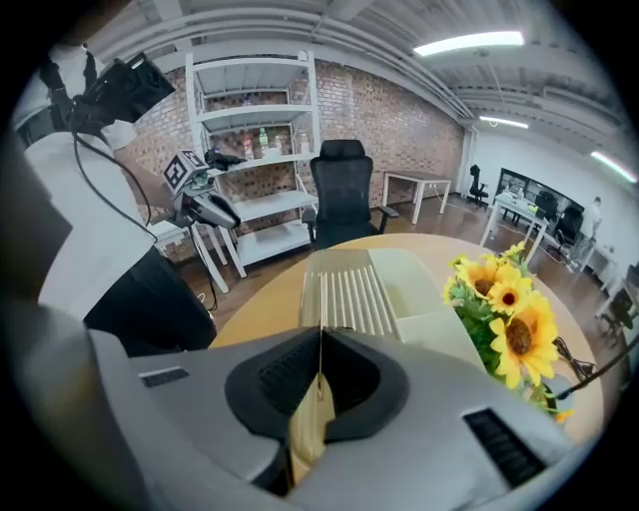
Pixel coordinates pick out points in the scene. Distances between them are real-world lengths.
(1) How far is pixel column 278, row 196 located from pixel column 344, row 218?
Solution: Around 92.5 cm.
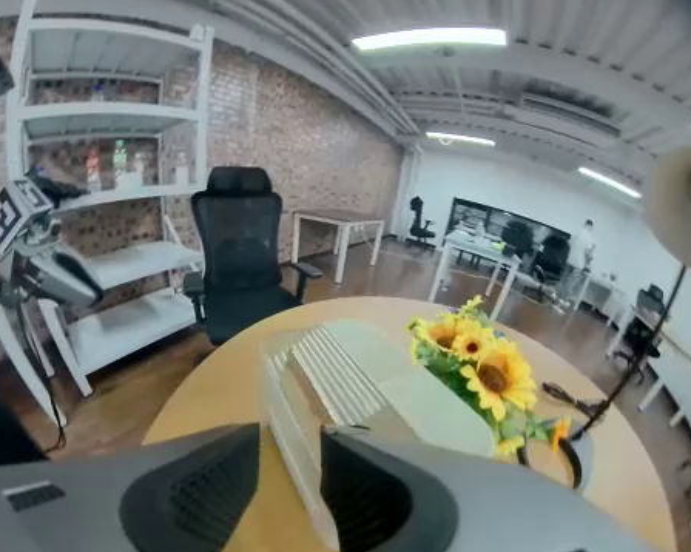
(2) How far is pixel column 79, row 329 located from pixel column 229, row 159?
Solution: Around 189.0 cm.
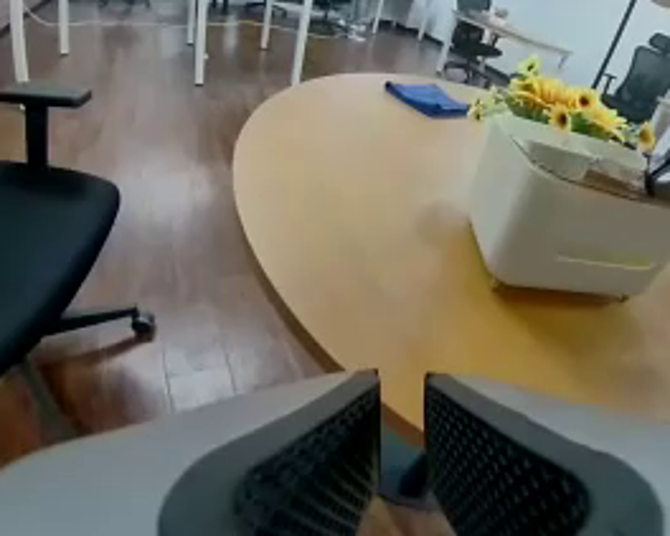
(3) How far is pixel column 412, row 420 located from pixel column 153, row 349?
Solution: Around 98.6 cm.
